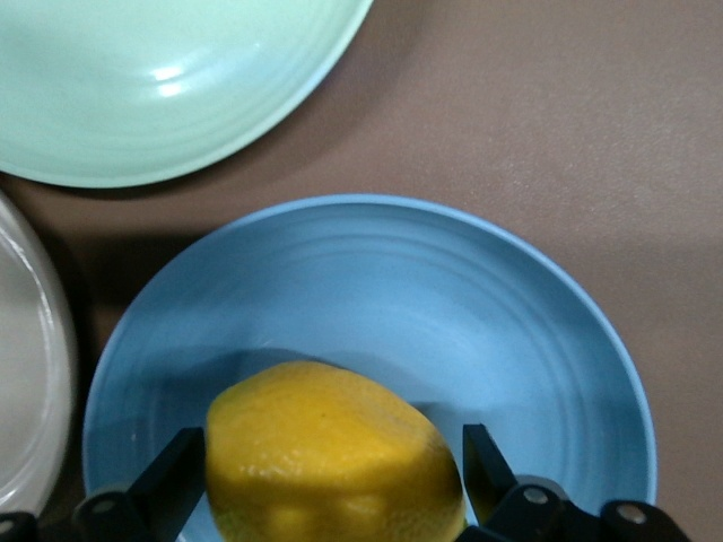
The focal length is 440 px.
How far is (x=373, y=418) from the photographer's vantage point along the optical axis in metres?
0.127

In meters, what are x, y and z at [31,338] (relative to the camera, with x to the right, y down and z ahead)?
(-0.128, 0.025, 0.166)

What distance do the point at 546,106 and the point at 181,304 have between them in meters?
0.145

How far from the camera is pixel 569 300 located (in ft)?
0.473

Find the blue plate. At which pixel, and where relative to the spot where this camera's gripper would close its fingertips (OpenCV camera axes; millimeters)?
(452, 294), offset (42, -52, -10)

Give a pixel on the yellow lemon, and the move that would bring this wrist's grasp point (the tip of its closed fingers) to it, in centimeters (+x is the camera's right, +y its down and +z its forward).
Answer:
(334,453), offset (0.3, -1.1, -4.7)

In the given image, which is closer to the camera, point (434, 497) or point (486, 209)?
point (434, 497)

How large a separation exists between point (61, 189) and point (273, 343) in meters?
0.103

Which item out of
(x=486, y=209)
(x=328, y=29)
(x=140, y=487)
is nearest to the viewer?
(x=140, y=487)

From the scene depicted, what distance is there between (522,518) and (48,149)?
0.182 meters

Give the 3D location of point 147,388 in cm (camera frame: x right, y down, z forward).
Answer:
(-7.9, 4.2, 15.8)

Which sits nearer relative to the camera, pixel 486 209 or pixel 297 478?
pixel 297 478

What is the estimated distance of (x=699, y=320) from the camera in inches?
6.23

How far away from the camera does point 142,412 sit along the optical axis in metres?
0.159

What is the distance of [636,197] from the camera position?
6.07 inches

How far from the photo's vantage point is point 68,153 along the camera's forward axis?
0.149 m

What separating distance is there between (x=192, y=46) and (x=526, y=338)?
0.155 metres

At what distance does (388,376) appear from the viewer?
164 mm

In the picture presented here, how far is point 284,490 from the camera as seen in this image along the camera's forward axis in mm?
113
